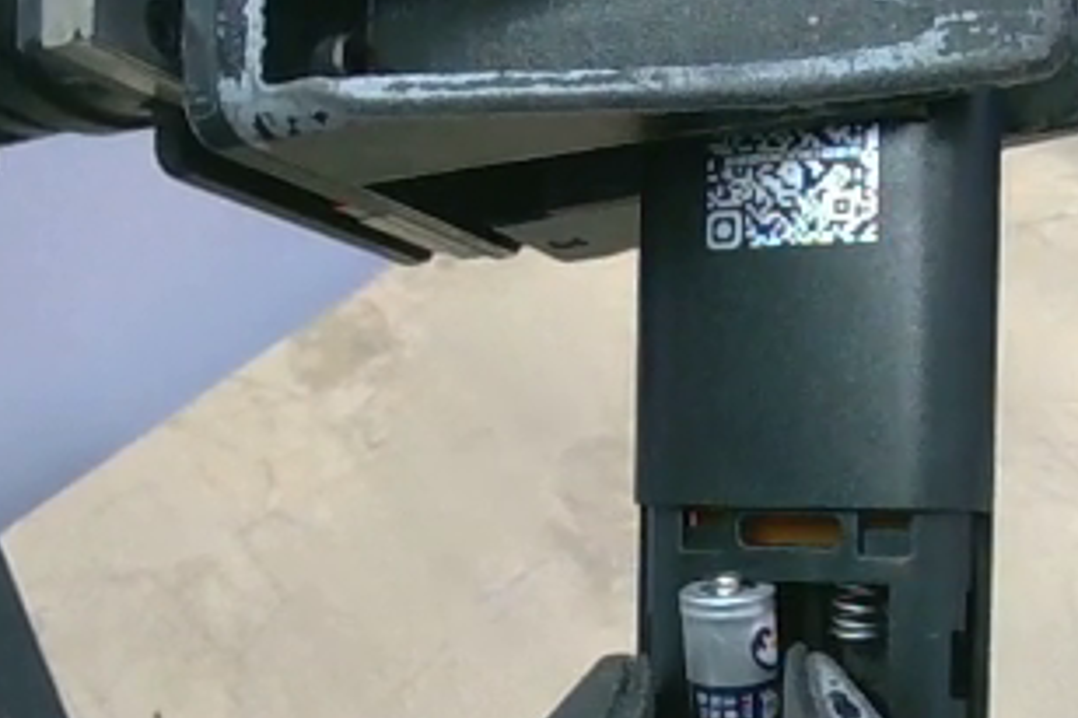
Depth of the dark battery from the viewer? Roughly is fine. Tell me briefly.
I'd say 5 inches.
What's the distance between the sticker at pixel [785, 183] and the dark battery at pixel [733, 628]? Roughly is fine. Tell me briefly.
Approximately 2 inches.
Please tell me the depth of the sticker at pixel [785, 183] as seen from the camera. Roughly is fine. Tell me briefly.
I'd say 5 inches.
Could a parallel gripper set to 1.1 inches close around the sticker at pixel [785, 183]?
Yes
